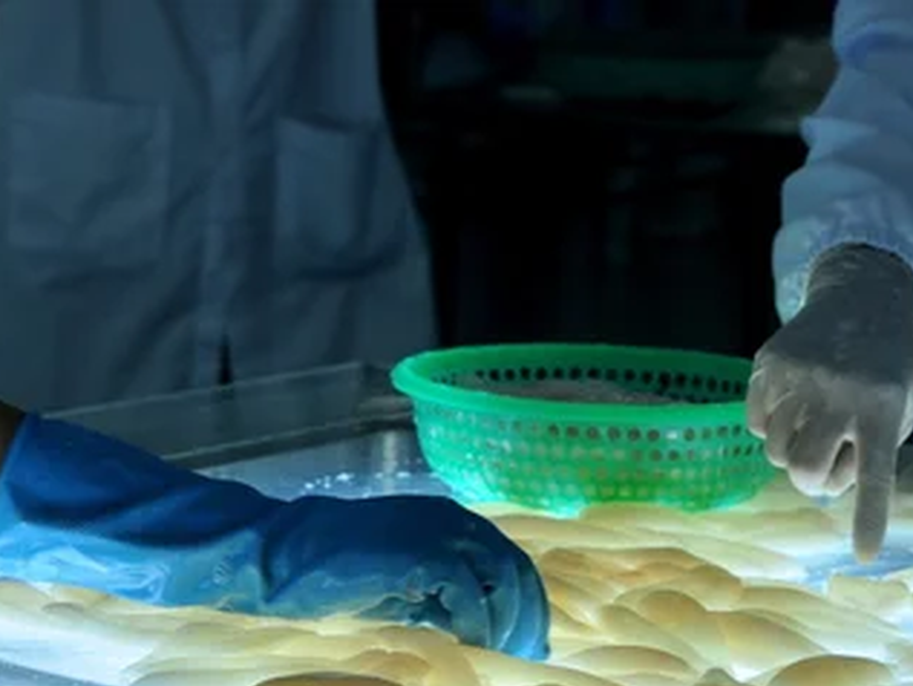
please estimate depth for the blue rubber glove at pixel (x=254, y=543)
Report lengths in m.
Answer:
1.86
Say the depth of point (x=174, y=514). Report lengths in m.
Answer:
1.86
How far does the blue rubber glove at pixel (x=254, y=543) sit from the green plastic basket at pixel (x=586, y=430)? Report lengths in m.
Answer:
0.30
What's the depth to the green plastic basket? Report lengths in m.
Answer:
2.10
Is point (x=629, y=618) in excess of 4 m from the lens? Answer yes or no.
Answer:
no
